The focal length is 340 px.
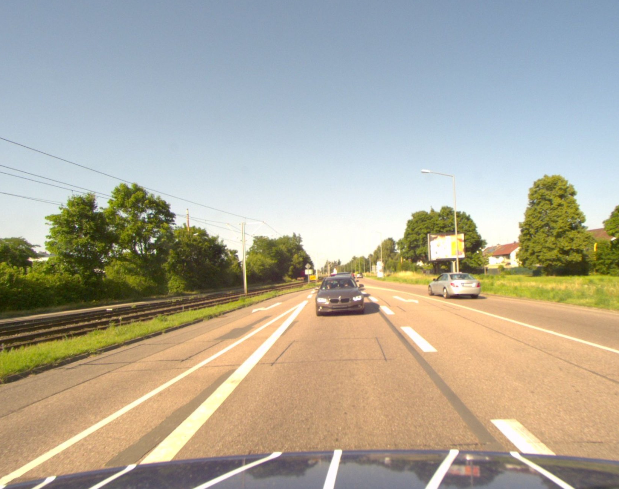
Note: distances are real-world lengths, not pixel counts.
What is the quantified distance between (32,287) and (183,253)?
781 inches

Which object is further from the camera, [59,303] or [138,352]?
[59,303]

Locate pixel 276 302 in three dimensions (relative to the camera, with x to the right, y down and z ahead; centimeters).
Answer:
(-211, 387, 2267)

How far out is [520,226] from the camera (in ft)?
159

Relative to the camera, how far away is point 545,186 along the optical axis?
48649 millimetres

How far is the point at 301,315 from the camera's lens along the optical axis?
14.2 metres

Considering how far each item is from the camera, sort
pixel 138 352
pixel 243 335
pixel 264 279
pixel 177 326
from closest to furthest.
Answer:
pixel 138 352 → pixel 243 335 → pixel 177 326 → pixel 264 279

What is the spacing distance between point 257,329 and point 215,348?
278 centimetres

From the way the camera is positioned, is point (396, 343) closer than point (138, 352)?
Yes

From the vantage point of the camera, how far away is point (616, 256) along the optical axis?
142ft

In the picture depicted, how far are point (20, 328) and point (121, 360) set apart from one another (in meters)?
10.9

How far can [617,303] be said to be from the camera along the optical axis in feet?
38.6

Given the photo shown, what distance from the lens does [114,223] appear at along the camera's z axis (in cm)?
3520

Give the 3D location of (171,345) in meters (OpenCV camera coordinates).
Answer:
(-3.79, 2.82, 9.70)

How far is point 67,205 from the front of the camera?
96.5 feet

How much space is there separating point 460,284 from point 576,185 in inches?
1758

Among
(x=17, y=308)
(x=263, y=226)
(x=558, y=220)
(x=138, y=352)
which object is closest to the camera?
(x=138, y=352)

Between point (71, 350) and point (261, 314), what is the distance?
7.87 meters

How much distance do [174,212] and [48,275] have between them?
1368cm

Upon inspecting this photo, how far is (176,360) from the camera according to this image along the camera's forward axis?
7672 millimetres

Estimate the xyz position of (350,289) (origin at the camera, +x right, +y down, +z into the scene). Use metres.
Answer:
(1.66, 1.82, 13.33)

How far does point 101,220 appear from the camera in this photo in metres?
30.4

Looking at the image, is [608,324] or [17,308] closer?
[608,324]
